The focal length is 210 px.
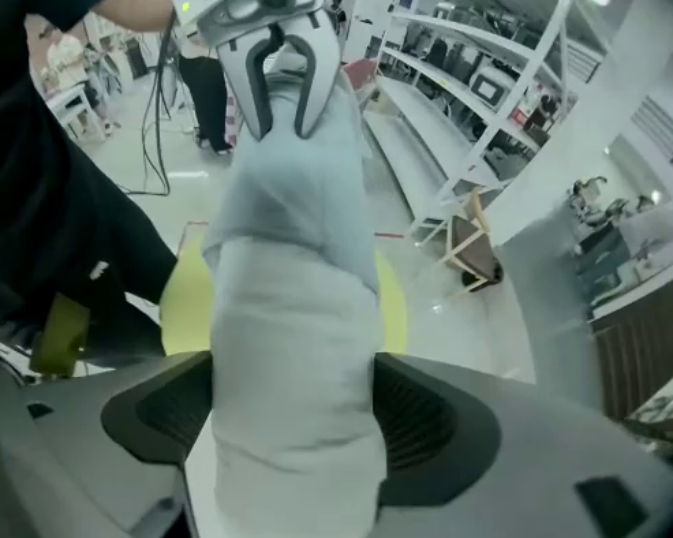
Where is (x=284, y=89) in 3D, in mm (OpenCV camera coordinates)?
(-44, -182, 161)

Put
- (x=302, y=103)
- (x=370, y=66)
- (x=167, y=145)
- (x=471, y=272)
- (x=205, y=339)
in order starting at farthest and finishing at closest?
(x=370, y=66) > (x=167, y=145) > (x=471, y=272) > (x=205, y=339) > (x=302, y=103)

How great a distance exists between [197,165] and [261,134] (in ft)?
6.336

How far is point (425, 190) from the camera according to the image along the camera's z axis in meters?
1.797

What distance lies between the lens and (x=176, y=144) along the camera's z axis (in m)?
1.493

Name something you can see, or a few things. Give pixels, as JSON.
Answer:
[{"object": "white pillow", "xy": [290, 309]}]

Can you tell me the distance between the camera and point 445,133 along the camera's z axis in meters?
1.553

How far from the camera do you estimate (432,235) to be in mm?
1551

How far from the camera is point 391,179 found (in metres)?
2.014

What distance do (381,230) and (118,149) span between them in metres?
2.952

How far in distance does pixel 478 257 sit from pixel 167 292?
1.538 meters

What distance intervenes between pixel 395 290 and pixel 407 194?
4.706 ft

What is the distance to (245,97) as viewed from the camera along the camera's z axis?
0.127 meters

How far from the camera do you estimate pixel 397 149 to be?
203.6 centimetres

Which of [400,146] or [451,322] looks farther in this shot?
[400,146]

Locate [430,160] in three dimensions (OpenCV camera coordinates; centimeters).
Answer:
(109.1, -116.9, 209.7)

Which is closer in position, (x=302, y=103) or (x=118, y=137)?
(x=302, y=103)

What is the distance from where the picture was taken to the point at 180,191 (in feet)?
4.281
